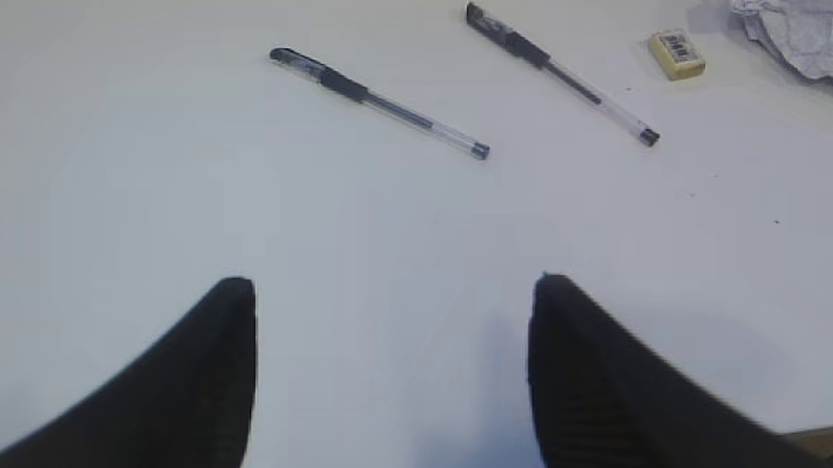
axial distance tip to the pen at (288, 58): 33 centimeters
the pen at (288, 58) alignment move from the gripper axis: left: 6 centimeters; down: 4 centimeters
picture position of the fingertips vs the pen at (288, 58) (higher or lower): lower
